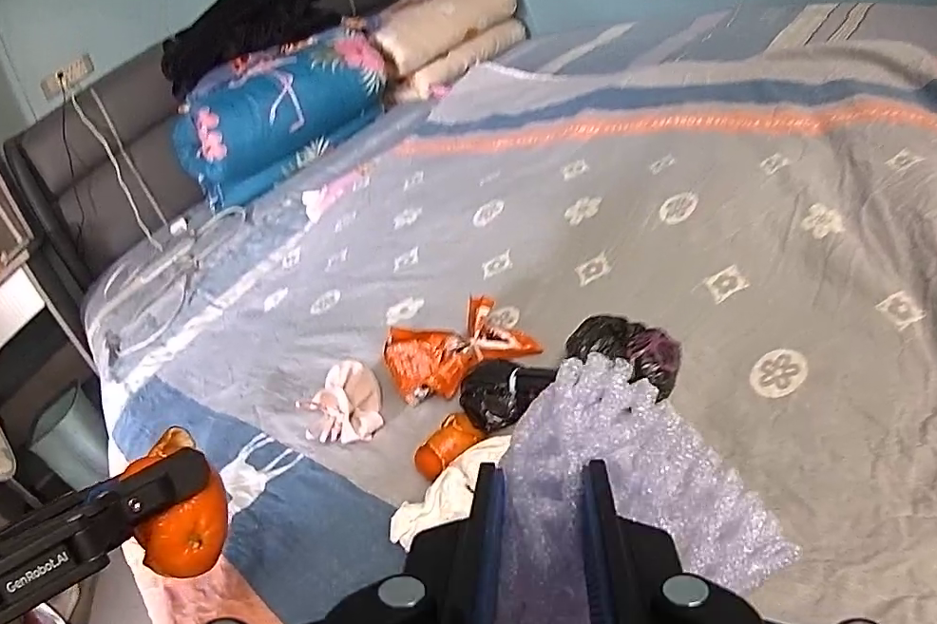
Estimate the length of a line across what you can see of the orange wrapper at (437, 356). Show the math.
Actual span ≈ 12.4 cm
Edges: (390, 375), (513, 327)
Span in pixels = sqrt((513 - 390)^2 + (375 - 327)^2) = 132 px
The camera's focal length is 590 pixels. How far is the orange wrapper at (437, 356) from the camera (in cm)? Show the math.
Depth = focal length * actual span / span in pixels = 590 * 12.4 / 132 = 55.4 cm
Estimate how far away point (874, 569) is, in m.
0.264
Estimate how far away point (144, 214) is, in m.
1.633
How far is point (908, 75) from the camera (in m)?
0.615
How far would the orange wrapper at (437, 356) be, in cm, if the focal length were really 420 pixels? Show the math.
Depth = focal length * actual span / span in pixels = 420 * 12.4 / 132 = 39.5 cm
